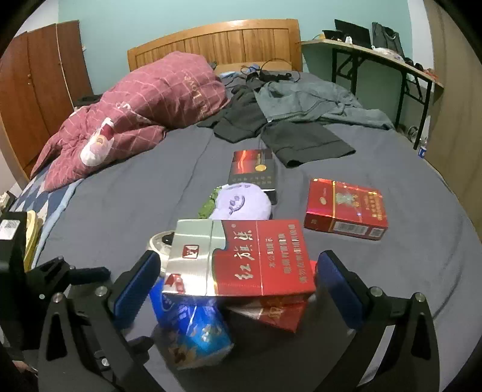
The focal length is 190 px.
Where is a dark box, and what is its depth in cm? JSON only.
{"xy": [253, 169], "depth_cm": 22.0}
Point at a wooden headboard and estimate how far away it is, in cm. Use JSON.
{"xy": [217, 42], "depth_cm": 103.3}
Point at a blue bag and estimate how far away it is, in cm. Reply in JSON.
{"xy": [193, 326], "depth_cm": 9.5}
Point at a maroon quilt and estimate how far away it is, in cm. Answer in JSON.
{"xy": [145, 109], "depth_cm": 33.8}
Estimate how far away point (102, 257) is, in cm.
17.9
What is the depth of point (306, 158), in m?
0.251
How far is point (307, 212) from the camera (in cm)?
15.9
